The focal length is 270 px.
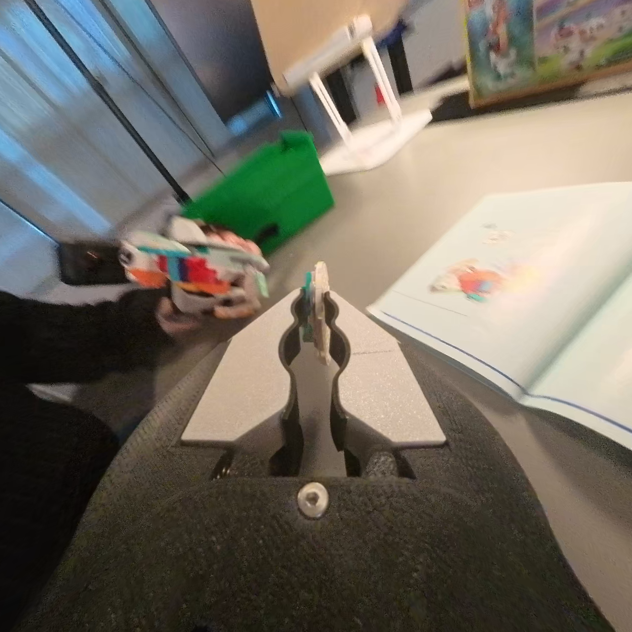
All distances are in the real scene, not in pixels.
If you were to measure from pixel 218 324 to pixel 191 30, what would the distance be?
1390mm

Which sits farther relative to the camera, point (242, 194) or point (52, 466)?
point (242, 194)

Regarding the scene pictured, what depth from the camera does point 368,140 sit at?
1.778ft

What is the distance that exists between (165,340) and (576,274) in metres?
0.426

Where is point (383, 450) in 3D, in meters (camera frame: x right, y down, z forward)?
(0.016, 0.032, 0.064)

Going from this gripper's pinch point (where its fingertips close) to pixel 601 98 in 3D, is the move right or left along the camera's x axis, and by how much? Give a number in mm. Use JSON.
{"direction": "right", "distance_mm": 293}

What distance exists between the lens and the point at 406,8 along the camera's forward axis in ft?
8.057

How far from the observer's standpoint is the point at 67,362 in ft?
1.040

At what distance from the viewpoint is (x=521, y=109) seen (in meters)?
0.335

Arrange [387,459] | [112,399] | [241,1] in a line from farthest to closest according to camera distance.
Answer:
[241,1] → [112,399] → [387,459]

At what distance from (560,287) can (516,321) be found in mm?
33

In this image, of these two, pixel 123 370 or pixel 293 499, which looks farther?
pixel 123 370

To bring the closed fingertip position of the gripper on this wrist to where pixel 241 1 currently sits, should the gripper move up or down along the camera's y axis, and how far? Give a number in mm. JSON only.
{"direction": "up", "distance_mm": 1262}

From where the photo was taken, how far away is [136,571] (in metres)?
0.042

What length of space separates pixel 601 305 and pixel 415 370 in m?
0.146

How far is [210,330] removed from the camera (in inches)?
14.11

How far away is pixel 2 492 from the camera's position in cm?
18.5

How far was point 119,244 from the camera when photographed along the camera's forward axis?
264 mm

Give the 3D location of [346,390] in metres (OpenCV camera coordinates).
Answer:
(0.009, 0.022, 0.077)

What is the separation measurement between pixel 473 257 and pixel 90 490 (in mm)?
380

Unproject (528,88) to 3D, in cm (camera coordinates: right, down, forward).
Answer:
(27.9, -29.9, 34.8)

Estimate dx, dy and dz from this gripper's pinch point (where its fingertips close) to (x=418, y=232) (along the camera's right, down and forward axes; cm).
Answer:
(10.7, -7.4, 12.5)

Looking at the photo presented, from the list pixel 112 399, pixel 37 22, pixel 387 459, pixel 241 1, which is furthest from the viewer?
pixel 37 22

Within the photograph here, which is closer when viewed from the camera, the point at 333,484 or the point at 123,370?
the point at 333,484

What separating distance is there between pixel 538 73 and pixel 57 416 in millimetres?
663

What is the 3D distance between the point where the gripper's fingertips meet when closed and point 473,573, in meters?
0.127

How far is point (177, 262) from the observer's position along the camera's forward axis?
0.555ft
